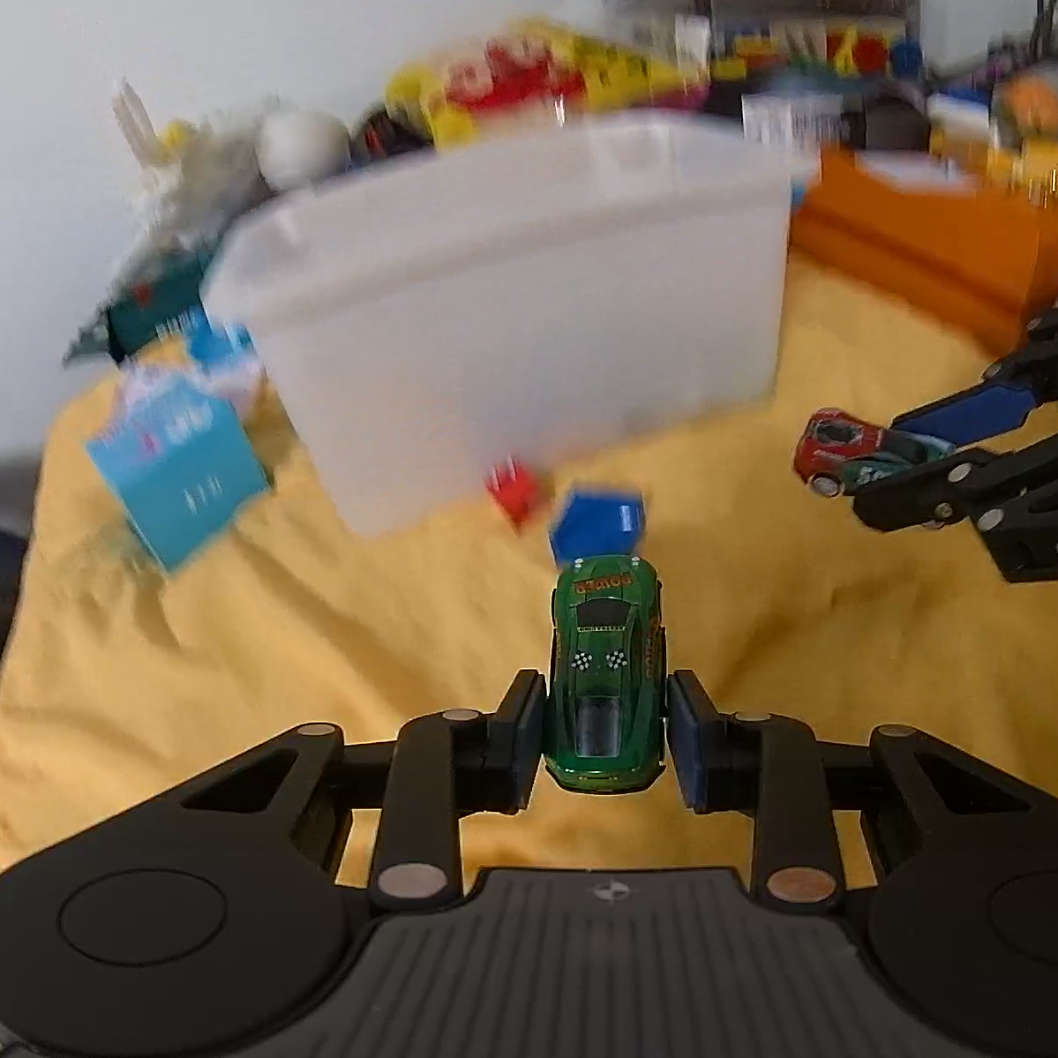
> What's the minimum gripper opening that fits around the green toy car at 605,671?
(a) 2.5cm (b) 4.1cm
a
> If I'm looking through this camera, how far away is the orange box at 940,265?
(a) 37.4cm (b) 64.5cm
a
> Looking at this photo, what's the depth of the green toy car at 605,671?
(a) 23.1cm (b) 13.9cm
b
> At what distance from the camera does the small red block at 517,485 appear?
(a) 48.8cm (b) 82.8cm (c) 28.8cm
c
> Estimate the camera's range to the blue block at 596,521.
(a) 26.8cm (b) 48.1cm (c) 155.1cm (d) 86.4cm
a
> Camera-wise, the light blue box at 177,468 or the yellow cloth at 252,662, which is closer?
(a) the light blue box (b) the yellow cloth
b
